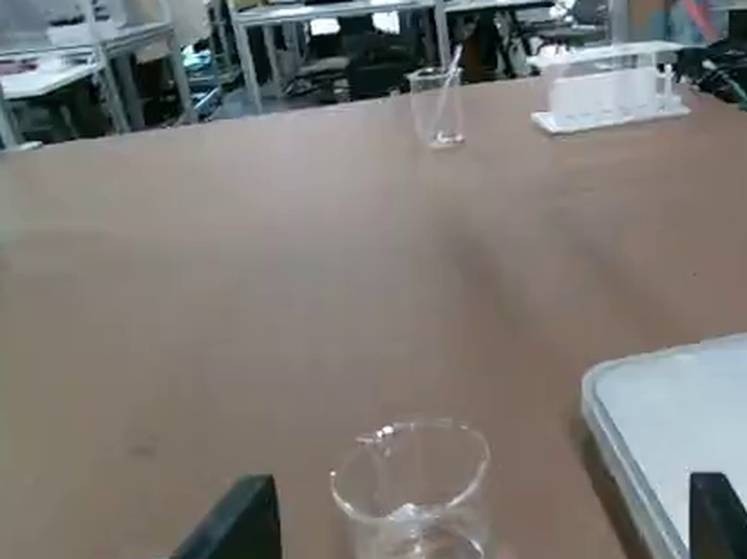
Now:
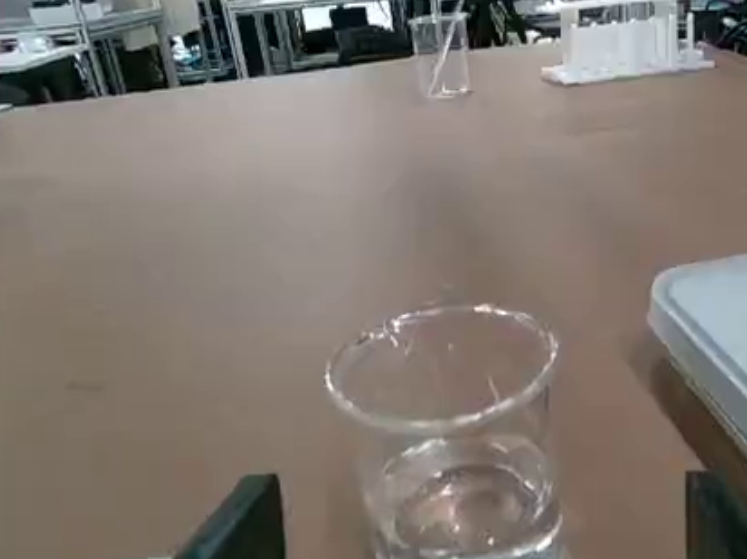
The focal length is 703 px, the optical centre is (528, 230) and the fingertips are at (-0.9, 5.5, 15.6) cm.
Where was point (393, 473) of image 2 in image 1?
[377, 536]
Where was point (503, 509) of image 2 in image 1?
out of view
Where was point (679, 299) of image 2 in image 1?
[602, 396]
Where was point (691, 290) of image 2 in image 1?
[614, 386]
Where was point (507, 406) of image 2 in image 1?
[454, 501]
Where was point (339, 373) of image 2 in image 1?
[339, 474]
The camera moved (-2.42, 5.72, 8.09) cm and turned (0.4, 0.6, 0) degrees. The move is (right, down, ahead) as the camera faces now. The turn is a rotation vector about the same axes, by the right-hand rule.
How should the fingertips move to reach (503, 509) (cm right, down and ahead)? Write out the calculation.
Same point in image 1: out of view, so can't triangulate
Estimated depth: about 17.6 cm
Right of the camera = (x - centre x) * depth / focal length = (503 - 528) * 17.6 / 703 = -0.6 cm
Down from the camera = (y - centre y) * depth / focal length = (509 - 230) * 17.6 / 703 = 7.0 cm
From the fingertips = (right, down, depth) - fingertips = (-0.6, 7.0, 17.6) - (-0.9, 5.5, 15.6) = (0.3, 1.5, 2.0) cm
Between the fingers? no
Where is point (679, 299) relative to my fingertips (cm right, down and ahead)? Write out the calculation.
Same point in image 1: (602, 396)
Lens distortion: small
Without the rotation = (602, 396) rotated by (-0.4, -0.6, 0) degrees = (595, 401)
Parallax in y = 401 - 299 = 102 px
Pixels from centre = 401 - 230 = 171 px
Depth = (focal length * move down - pixels from centre * move ahead) / parallax = (703 * 5.72 - 171 * 8.09) / 102 = (4021.16 - 1383.39) / 102 = 2637.77 / 102 = 25.9 cm
Right of the camera = (x - centre x) * depth / focal length = (679 - 528) * 25.9 / 703 = 5.6 cm
Down from the camera = (y - centre y) * depth / focal length = (299 - 230) * 25.9 / 703 = 2.5 cm
From the fingertips = (right, down, depth) - fingertips = (5.6, 2.5, 25.9) - (-0.9, 5.5, 15.6) = (6.5, -3.0, 10.3) cm
Between the fingers? no
